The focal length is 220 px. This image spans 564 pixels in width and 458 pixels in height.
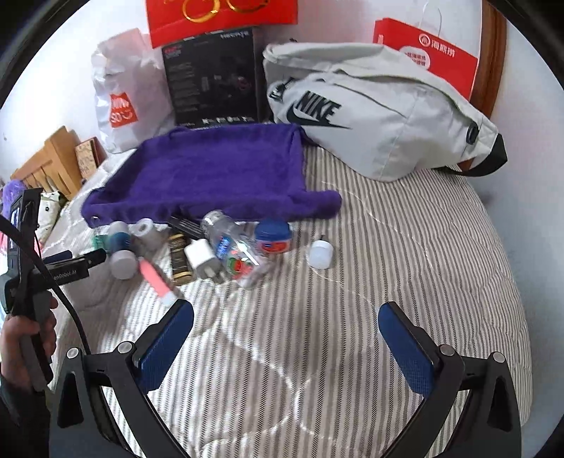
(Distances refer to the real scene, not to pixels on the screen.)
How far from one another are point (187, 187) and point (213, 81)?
259 millimetres

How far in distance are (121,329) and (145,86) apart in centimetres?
46.7

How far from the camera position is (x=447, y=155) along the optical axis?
23.4 cm

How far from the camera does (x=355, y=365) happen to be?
0.521 ft

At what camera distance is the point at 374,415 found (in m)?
0.127

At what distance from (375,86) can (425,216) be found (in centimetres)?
19.9

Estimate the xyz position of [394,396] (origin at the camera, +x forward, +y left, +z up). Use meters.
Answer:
(0.136, -0.095, -0.138)

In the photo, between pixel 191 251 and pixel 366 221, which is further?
pixel 366 221

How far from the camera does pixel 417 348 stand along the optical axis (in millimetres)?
66

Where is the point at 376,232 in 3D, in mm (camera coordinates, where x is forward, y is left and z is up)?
(246, -109, 8)

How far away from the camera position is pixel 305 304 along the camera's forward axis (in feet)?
0.643

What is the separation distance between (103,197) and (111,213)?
0.059m

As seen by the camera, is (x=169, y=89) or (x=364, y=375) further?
(x=169, y=89)

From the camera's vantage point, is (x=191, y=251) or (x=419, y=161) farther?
(x=419, y=161)

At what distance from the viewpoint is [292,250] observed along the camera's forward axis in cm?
23.4

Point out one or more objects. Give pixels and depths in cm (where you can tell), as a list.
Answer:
- blue-lidded jar (273, 237): 20.9 cm
- small white cap (319, 254): 21.1 cm
- grey Nike bag (380, 117): 23.1 cm
- blue bottle (120, 252): 19.3 cm
- clear plastic bottle (232, 246)
- plug (202, 259): 19.8 cm

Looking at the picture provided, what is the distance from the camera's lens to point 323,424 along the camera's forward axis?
5.01 inches

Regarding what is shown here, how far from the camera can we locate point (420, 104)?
190 millimetres
